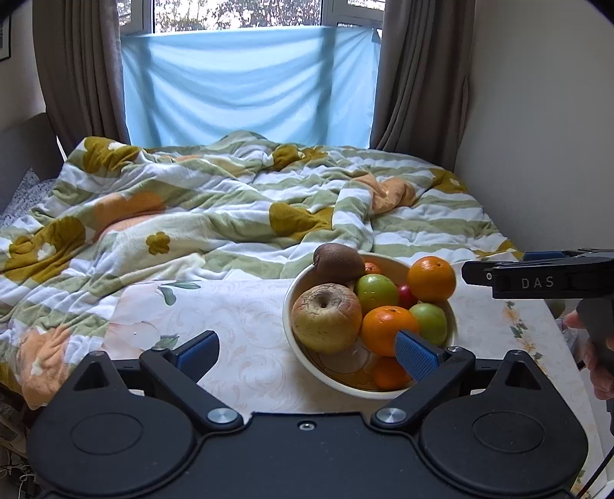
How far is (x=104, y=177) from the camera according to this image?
75.7 cm

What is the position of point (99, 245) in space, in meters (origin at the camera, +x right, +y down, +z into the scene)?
(-0.576, -0.064, 0.641)

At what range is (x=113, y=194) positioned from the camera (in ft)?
2.278

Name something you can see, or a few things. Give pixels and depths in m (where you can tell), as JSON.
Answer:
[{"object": "green apple", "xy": [376, 292], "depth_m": 0.295}, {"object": "wrinkled apple", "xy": [326, 316], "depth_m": 0.255}, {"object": "bowl", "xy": [295, 291]}]

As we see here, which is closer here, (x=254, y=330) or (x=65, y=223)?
(x=254, y=330)

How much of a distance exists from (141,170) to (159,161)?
0.344 feet

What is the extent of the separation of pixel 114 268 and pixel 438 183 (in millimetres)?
1113

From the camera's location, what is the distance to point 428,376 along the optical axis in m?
0.078

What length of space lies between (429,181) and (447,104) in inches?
20.91

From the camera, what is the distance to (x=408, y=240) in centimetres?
76.1

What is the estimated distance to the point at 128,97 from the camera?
3.385ft

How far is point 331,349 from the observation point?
0.857ft

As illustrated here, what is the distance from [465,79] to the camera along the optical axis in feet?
3.110

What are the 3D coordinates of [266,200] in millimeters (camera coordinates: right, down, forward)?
(-108, -182, 750)

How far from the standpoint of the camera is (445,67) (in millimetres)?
968

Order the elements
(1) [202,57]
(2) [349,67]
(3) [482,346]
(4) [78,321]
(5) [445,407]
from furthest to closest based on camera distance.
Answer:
(2) [349,67], (1) [202,57], (4) [78,321], (3) [482,346], (5) [445,407]

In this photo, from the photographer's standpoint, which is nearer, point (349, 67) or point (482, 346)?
point (482, 346)

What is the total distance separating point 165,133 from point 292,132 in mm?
677
